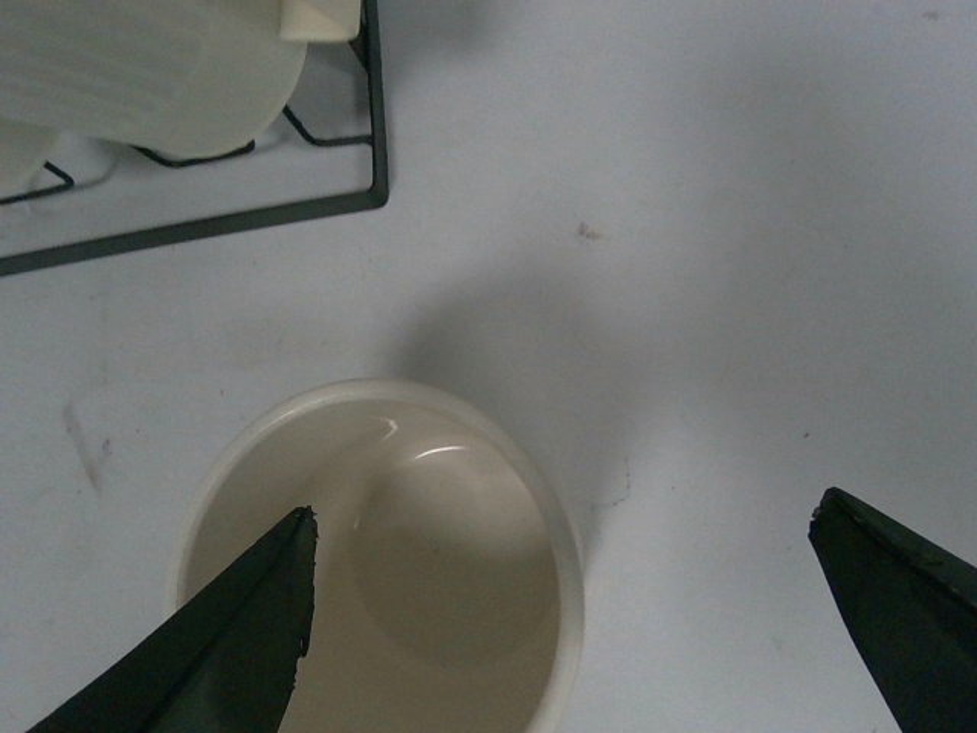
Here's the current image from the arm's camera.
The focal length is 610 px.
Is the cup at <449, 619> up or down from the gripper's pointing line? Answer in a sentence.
In the tool frame, the vertical direction toward the cup at <449, 619> is down.
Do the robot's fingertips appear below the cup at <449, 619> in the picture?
No.
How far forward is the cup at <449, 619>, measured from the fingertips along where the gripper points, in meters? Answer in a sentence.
To be level with the cup at <449, 619>, the gripper must still advance 0.063 meters.
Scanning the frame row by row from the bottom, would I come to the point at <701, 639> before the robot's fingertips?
Yes.
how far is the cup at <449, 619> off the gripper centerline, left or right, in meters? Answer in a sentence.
For the fingers to line up with the cup at <449, 619>, the hand should shift 0.022 meters to the left.
